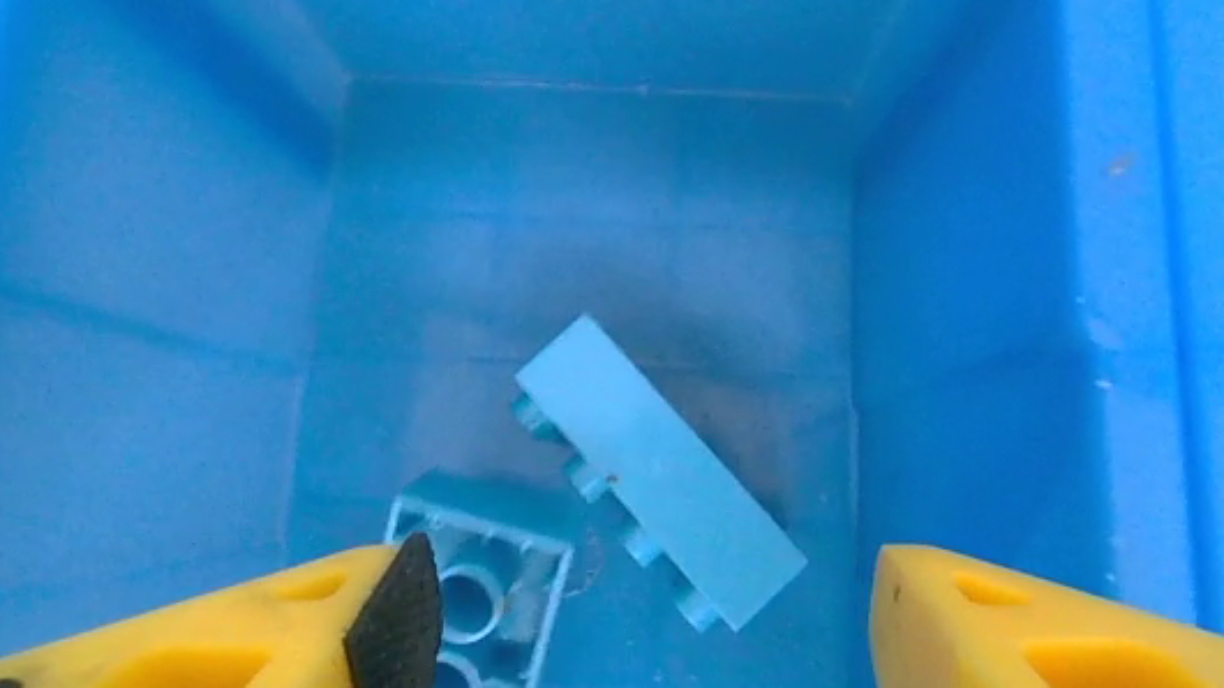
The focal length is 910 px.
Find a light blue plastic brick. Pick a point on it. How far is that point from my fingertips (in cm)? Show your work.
Where the fingertips would meet: pixel (647, 596), depth: about 9.3 cm
Light blue plastic brick: pixel (585, 398), depth: about 17.4 cm
Forward = object depth - fingertip depth = 17.4 - 9.3 = 8.1 cm
Right of the fingertips: about -1.1 cm
Down from the fingertips: about -0.8 cm
Straight-line distance = sqrt(forward^2 + right^2 + down^2) = sqrt(8.1^2 + (-1.1)^2 + (-0.8)^2) = 8.2 cm
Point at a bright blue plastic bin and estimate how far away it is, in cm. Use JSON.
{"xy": [363, 45], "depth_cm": 20.3}
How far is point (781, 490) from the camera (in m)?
0.20
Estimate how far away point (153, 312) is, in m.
0.15
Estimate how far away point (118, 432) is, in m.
0.14
